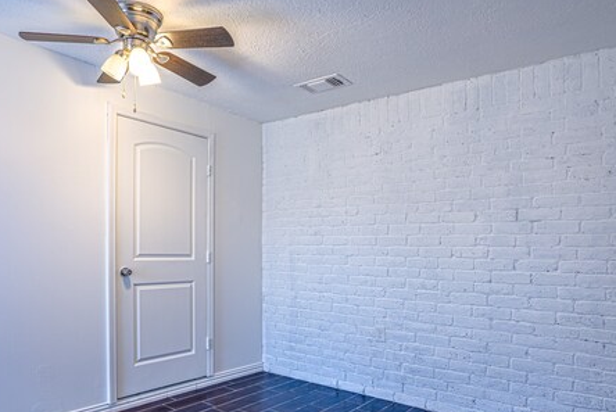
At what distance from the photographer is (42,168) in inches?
105

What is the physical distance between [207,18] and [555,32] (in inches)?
74.3

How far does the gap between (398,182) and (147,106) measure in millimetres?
1961

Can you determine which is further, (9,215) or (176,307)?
(176,307)

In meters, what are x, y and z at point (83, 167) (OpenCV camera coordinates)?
(-1.47, -0.25, 2.89)

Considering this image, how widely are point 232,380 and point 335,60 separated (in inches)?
106

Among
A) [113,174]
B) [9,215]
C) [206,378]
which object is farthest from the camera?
[206,378]

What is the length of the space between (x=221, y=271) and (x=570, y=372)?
260 centimetres

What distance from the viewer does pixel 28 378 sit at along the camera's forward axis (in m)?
2.52

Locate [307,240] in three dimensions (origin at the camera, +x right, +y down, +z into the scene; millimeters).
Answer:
(-14, 312, 4011)

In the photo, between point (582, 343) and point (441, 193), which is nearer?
point (582, 343)

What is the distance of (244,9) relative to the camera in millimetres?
2343

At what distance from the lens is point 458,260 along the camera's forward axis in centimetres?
321

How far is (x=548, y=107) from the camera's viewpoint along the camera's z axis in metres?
2.99

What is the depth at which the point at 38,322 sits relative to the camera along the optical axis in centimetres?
258

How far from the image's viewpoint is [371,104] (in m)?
3.74

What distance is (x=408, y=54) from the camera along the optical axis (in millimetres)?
2920

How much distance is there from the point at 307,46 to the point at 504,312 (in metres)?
2.09

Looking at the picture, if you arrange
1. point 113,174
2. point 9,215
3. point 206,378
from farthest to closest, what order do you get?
point 206,378 > point 113,174 > point 9,215

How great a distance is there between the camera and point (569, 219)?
9.34 feet

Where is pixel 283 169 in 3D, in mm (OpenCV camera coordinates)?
(-233, -325, 4210)

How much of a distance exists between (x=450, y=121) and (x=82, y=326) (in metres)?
2.88
